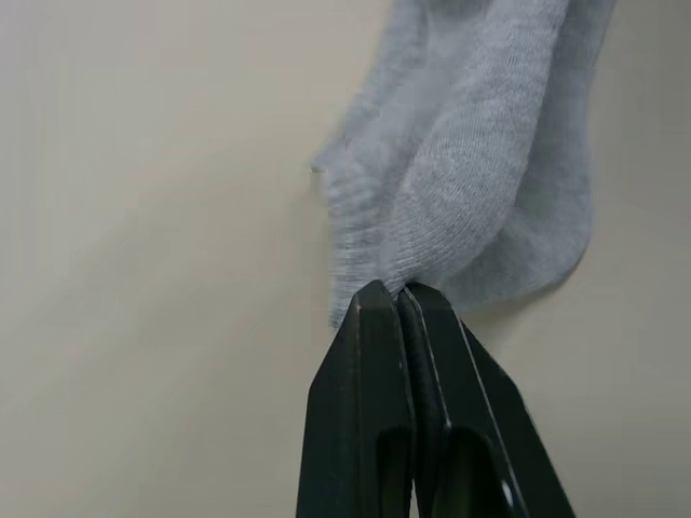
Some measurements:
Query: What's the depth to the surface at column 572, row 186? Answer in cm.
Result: Looks like 12.5 centimeters.
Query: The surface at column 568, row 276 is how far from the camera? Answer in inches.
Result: It's about 4.7 inches away.
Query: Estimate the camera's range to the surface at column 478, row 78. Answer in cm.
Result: Maybe 12.0 centimeters.
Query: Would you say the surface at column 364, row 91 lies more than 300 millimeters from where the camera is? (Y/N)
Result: N
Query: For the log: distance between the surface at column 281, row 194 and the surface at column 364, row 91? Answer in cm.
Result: About 4.9 centimeters apart.
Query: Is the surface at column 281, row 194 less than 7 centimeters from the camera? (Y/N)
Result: N
